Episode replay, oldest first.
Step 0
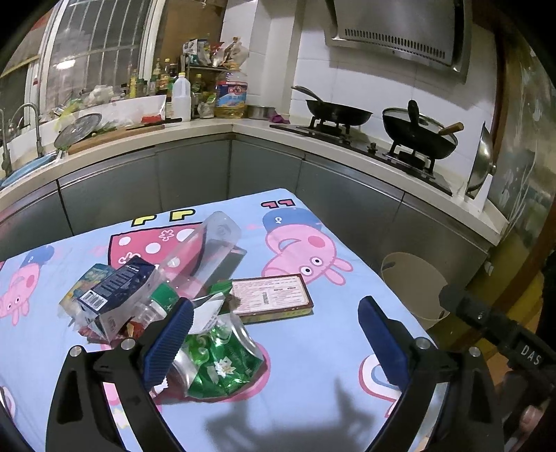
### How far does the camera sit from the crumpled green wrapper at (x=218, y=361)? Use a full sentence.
The depth at the crumpled green wrapper at (x=218, y=361) is 7.5 inches.

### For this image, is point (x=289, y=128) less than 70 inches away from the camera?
Yes.

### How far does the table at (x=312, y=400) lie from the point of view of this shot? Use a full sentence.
From the lens, the table at (x=312, y=400) is about 7.7 inches away.

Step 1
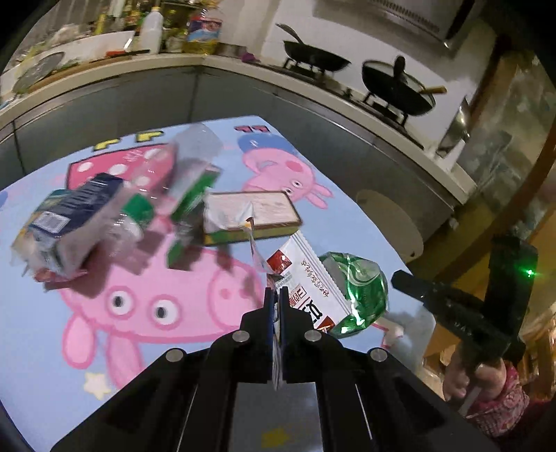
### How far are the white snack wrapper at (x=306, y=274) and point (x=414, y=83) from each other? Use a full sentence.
A string stretched from the white snack wrapper at (x=306, y=274) to point (x=414, y=83) would measure 30.1 inches.

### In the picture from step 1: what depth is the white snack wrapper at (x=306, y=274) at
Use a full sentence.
Relative to the camera, the white snack wrapper at (x=306, y=274) sits at a depth of 5.5 inches.

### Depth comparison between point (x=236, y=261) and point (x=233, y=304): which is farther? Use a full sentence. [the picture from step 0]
Comparing point (x=236, y=261) with point (x=233, y=304), the object at greater depth is point (x=236, y=261).

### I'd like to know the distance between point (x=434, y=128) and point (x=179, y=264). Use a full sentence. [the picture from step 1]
Measured in 3D, the distance from point (x=434, y=128) to point (x=179, y=264) is 49.8 inches.

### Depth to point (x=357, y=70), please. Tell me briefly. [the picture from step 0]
Point (x=357, y=70) is at a depth of 33.1 inches.

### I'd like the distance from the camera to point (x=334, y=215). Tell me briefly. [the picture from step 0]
Point (x=334, y=215) lies at roughly 29.7 inches from the camera.

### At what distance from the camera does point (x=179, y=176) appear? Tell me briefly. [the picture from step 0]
The distance between the lens and point (x=179, y=176) is 31.0 inches.

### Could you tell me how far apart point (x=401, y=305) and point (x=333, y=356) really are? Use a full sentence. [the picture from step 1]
A straight line from point (x=401, y=305) to point (x=333, y=356) would be 11.1 inches long.

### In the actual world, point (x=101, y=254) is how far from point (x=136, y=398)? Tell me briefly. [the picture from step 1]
From point (x=101, y=254) to point (x=136, y=398) it is 7.6 inches.

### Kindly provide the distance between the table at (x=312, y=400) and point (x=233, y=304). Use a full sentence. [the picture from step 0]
The distance separating the table at (x=312, y=400) and point (x=233, y=304) is roughly 6.1 inches.

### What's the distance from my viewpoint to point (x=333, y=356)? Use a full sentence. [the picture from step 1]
Relative to the camera, point (x=333, y=356) sits at a depth of 2.6 inches.

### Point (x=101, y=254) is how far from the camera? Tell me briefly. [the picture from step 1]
From the lens, point (x=101, y=254) is about 6.8 inches away.

